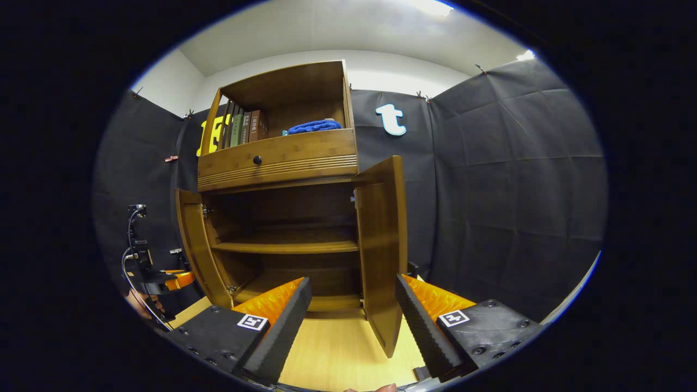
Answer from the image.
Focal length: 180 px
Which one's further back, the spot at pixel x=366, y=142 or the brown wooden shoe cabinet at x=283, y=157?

In terms of distance to the camera, between the spot at pixel x=366, y=142 and the brown wooden shoe cabinet at x=283, y=157 the larger belongs to the spot at pixel x=366, y=142.

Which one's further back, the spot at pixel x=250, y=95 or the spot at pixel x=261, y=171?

In terms of distance to the camera, between the spot at pixel x=250, y=95 and the spot at pixel x=261, y=171 the larger belongs to the spot at pixel x=250, y=95.

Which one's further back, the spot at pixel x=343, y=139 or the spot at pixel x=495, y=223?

In terms of distance to the camera, between the spot at pixel x=343, y=139 and the spot at pixel x=495, y=223 the larger belongs to the spot at pixel x=495, y=223.

